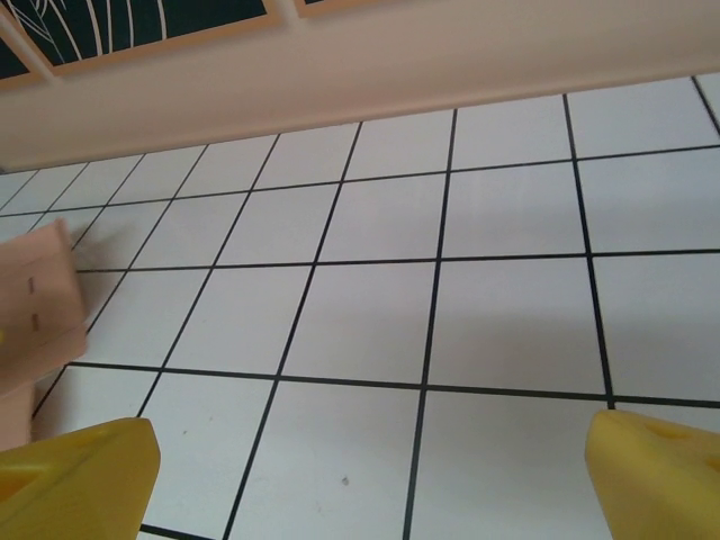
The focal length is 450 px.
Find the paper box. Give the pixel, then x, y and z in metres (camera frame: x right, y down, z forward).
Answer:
[35,304], at (-0.312, 0.028, 0.423)

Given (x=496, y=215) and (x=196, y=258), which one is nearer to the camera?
(x=496, y=215)

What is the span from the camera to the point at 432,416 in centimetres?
25.4

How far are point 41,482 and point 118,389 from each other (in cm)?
30.3

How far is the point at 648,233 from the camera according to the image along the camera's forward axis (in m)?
0.291

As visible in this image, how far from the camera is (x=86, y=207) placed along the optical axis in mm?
531

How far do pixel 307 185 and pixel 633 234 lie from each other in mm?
277

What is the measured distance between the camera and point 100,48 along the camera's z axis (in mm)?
514

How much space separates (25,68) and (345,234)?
20.02 inches

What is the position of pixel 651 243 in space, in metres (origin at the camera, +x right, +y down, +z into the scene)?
(0.189, -0.020, 0.285)

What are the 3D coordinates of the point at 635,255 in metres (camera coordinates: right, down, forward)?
(0.177, -0.012, 0.283)

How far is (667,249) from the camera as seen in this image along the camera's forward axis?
0.279 m

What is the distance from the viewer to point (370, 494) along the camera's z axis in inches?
9.32

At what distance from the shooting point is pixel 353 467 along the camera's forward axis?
24.9 centimetres

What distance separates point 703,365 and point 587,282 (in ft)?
0.243

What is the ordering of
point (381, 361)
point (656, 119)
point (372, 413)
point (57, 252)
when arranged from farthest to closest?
point (57, 252), point (656, 119), point (381, 361), point (372, 413)

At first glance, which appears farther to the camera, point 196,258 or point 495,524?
point 196,258

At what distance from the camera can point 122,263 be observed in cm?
43.6
